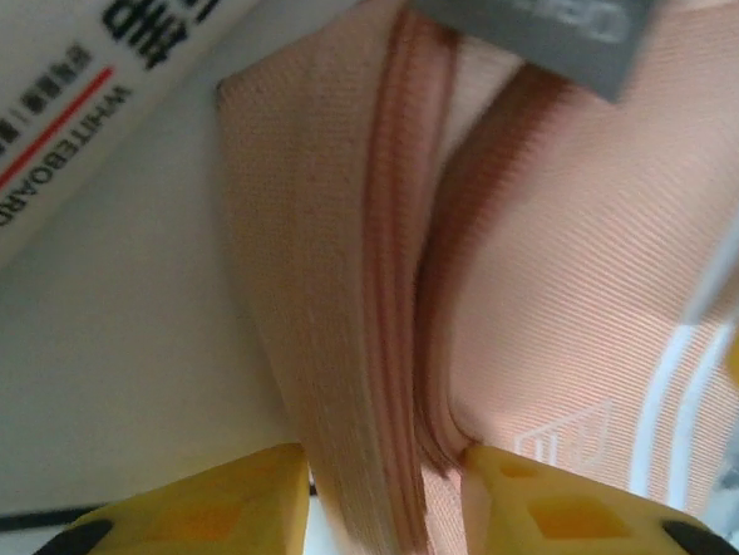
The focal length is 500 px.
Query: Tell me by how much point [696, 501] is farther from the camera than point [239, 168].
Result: 3.8 in
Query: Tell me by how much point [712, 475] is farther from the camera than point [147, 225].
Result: 3.4 in
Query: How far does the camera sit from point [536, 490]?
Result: 2.8 in
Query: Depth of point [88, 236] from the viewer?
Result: 2.5 in
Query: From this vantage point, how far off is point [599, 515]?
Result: 2.6 in
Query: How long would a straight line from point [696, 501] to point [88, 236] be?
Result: 7.5 in
